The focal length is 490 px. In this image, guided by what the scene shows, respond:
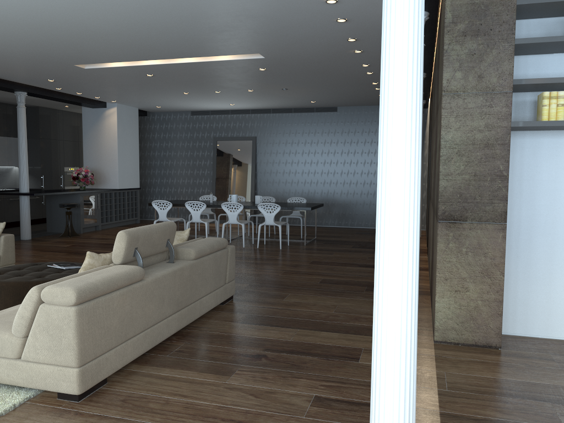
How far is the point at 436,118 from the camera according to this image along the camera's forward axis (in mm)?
5212

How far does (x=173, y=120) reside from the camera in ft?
43.8

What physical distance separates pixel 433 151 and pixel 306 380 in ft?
13.2

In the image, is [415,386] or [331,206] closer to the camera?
[415,386]

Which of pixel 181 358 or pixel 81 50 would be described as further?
pixel 81 50

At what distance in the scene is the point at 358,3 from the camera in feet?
15.3

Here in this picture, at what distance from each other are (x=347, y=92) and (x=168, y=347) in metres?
7.31

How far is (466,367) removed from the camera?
350 cm

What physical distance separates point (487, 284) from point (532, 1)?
2152 mm

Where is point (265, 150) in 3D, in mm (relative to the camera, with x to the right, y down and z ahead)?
(-437, -1597, 12705)

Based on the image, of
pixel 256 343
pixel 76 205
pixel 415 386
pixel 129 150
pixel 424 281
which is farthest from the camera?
pixel 129 150

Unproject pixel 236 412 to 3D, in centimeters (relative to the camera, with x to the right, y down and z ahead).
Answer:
(-27, 116, 282)

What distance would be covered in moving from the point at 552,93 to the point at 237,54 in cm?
427

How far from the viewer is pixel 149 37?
232 inches

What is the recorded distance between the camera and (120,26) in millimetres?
5476

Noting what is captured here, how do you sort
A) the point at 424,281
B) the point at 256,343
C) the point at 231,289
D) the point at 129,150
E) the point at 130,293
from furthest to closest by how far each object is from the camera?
the point at 129,150 → the point at 424,281 → the point at 231,289 → the point at 256,343 → the point at 130,293

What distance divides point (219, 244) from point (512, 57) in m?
3.04

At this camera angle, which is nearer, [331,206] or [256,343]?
[256,343]

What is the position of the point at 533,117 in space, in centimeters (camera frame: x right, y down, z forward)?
(208, -78, 403)

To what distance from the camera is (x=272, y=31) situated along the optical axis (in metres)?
5.61

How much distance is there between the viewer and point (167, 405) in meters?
2.90

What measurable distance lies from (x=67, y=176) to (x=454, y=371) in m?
12.4

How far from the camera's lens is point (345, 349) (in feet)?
12.6
